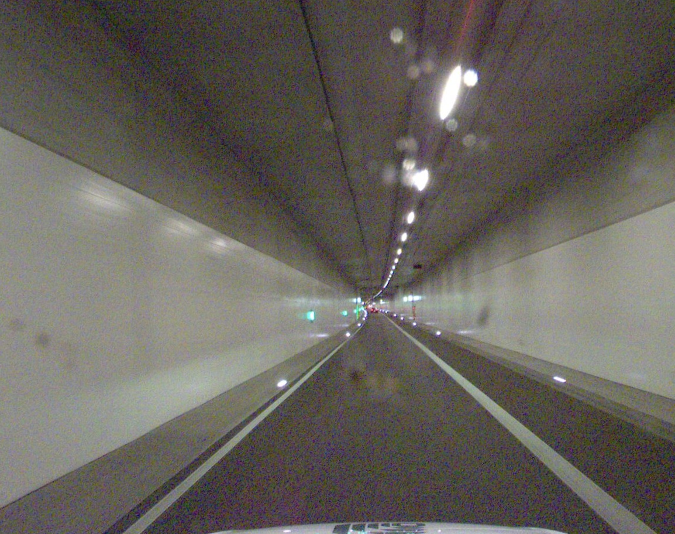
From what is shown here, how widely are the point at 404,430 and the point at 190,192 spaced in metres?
5.20

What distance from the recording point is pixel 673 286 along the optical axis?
8383mm

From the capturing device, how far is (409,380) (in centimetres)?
1251

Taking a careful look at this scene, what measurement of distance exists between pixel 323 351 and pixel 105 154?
15.8 metres

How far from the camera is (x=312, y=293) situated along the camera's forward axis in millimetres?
25062

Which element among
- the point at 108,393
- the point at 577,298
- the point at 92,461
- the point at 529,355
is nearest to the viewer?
the point at 92,461

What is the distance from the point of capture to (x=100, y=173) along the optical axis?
6.47 m

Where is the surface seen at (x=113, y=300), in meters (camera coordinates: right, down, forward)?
(-2.52, 0.39, 6.58)

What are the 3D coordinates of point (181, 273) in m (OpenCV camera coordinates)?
(-2.35, 0.12, 8.78)

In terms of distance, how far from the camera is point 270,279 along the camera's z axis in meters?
15.7

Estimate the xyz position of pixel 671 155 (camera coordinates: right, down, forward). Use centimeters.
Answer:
(507, -165, 843)

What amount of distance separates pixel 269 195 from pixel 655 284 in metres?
10.5

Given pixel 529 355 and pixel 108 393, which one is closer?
pixel 108 393

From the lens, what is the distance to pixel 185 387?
867 centimetres

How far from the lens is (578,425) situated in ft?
23.5

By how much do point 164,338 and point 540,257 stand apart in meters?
11.2

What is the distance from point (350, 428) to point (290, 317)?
11.6 meters

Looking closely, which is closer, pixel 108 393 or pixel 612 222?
pixel 108 393

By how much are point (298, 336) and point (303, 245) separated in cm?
439

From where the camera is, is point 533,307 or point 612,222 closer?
point 612,222

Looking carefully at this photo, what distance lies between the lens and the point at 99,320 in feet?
20.4

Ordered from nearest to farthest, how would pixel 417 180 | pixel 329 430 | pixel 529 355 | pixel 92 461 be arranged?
pixel 92 461 < pixel 329 430 < pixel 417 180 < pixel 529 355

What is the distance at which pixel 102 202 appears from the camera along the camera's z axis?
6442 mm
